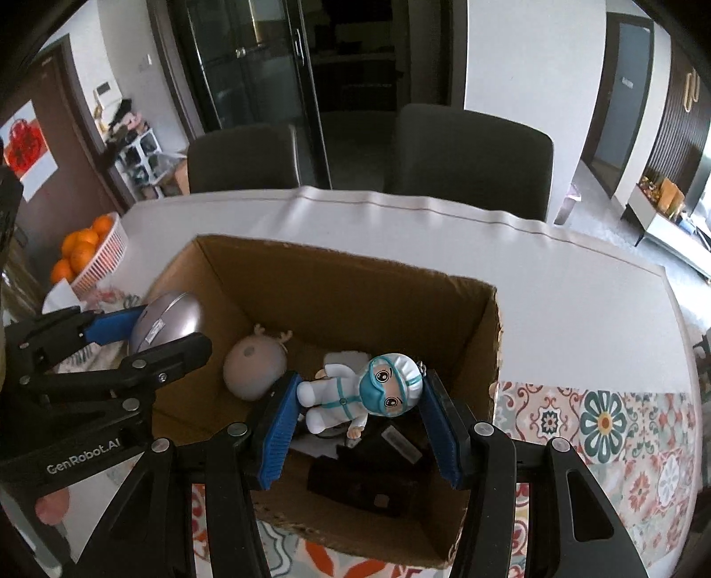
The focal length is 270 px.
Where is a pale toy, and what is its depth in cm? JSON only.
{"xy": [389, 388], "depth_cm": 10.1}
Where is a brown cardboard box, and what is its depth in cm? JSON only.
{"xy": [337, 302], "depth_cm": 20.9}
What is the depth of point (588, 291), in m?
0.31
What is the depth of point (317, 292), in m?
0.21
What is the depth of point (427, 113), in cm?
47.3
